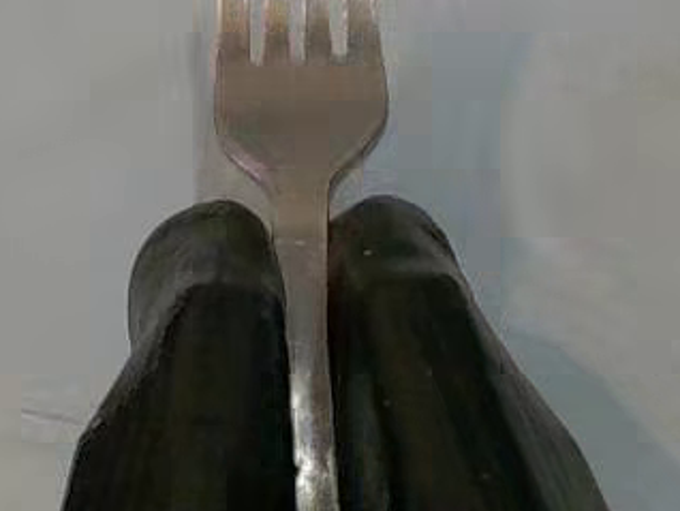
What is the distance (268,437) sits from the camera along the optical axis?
0.219 feet

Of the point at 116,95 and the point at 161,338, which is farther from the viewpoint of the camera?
the point at 116,95

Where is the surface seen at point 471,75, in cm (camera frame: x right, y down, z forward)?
(1.9, -2.7, 13.0)

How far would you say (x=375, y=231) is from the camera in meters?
0.099

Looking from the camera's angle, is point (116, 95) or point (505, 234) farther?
point (116, 95)

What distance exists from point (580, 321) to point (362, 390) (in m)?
0.045

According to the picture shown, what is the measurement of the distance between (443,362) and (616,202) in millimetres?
57

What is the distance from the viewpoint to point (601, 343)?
4.28 inches

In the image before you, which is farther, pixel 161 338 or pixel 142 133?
pixel 142 133

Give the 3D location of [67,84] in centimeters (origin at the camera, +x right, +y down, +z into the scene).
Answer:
(-4.9, -3.1, 15.0)

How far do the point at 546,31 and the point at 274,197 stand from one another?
0.172 feet

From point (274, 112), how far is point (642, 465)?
0.207 feet

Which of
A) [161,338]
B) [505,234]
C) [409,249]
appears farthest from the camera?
[505,234]

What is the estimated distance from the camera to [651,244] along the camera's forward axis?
115mm

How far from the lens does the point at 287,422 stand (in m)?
0.070

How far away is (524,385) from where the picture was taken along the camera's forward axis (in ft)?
0.249

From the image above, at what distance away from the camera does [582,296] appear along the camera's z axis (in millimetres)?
112

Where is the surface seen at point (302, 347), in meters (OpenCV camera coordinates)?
(-0.004, 0.010, 0.100)

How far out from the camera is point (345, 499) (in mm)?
79

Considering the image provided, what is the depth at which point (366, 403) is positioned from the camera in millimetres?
74

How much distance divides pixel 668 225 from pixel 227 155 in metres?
0.058

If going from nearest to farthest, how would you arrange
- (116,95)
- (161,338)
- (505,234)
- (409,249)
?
1. (161,338)
2. (409,249)
3. (505,234)
4. (116,95)

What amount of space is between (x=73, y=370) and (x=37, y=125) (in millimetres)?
53
